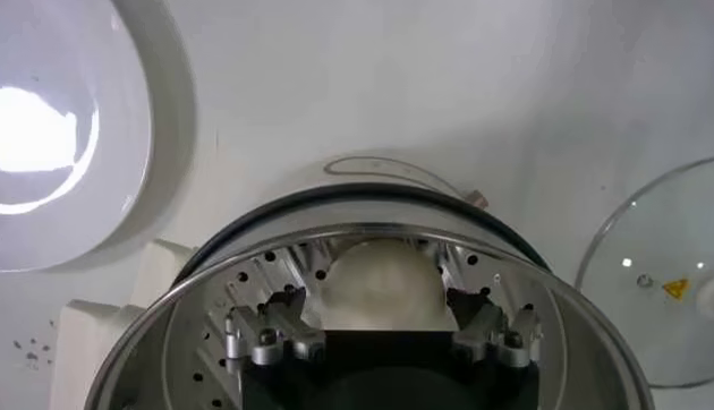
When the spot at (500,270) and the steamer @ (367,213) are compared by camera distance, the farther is the spot at (500,270).
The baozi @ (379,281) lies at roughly 0.227 meters from the camera.
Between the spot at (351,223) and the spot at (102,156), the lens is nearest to the spot at (351,223).
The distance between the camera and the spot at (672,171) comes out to 0.385 meters.
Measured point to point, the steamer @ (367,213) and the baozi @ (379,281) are 0.047 meters apart.
